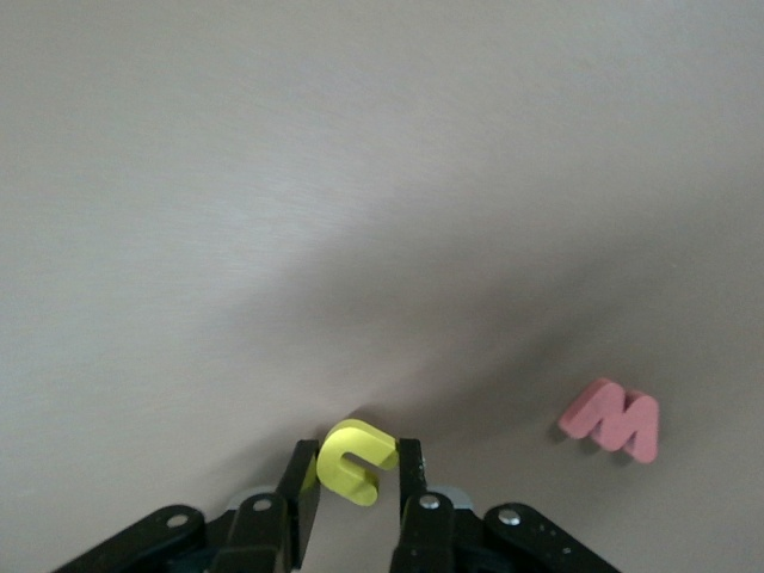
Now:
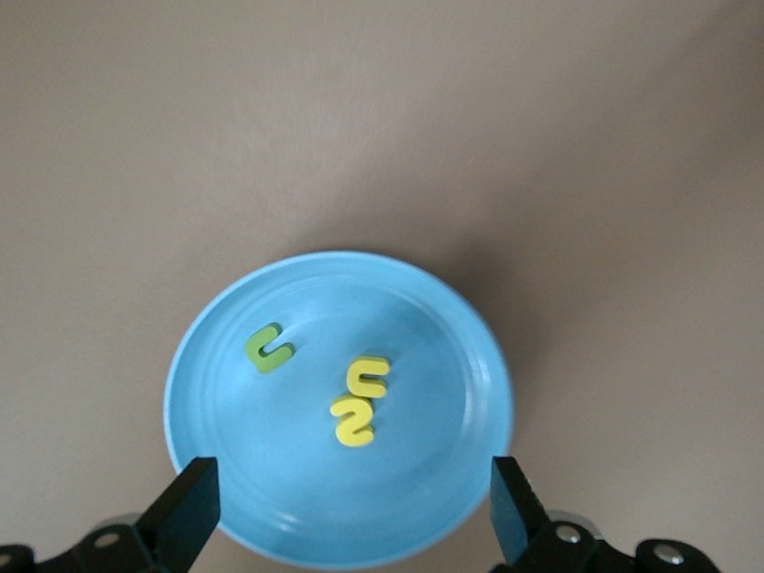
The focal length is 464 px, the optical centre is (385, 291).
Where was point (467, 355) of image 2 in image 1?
out of view
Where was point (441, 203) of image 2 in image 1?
out of view
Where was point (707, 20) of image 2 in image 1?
[417, 362]
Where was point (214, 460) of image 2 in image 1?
on the gripper
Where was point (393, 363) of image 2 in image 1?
out of view
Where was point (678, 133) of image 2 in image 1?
[363, 509]
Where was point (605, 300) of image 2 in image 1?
out of view
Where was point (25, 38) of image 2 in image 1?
out of view
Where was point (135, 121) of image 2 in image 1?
out of view
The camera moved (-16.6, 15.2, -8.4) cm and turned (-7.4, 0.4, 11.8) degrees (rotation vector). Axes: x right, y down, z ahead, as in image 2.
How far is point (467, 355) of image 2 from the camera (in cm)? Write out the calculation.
In image 1: out of view, so can't triangulate
Estimated depth ≈ 27.0 cm
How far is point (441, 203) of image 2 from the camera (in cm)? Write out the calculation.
In image 1: out of view, so can't triangulate
Estimated depth ≈ 26.7 cm
